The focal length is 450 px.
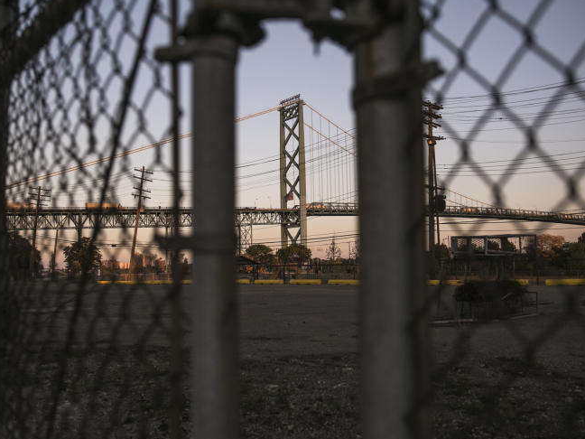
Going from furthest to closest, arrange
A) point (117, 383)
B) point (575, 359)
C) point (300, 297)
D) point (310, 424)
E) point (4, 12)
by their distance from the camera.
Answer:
point (300, 297), point (575, 359), point (117, 383), point (310, 424), point (4, 12)

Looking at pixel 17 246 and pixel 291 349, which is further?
pixel 291 349

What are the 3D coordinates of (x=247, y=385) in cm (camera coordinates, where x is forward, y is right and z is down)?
(410, -40, 148)

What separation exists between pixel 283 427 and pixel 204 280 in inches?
113

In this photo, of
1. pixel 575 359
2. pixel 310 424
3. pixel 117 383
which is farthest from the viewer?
pixel 575 359

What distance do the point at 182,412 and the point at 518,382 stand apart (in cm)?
299

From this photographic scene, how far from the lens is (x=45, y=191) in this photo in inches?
59.0

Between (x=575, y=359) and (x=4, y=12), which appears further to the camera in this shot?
(x=575, y=359)

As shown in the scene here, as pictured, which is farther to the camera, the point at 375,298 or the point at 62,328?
the point at 62,328

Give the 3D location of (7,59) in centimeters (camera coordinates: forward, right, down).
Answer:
(142, -89, -50)

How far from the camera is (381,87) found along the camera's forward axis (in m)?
0.50

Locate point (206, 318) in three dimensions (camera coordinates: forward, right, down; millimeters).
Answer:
(583, -110, 126)

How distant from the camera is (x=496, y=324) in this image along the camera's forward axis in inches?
331

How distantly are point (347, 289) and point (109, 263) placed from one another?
19052 millimetres

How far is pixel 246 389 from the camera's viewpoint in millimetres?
3954

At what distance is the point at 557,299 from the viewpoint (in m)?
13.5

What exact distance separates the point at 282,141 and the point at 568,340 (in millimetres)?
38066

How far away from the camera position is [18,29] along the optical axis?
1.44 meters

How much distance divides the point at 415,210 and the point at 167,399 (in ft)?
11.9

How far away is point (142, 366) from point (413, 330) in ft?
15.8

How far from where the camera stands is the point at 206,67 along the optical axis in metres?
0.58

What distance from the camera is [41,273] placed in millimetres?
1528

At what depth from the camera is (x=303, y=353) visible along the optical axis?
557 centimetres
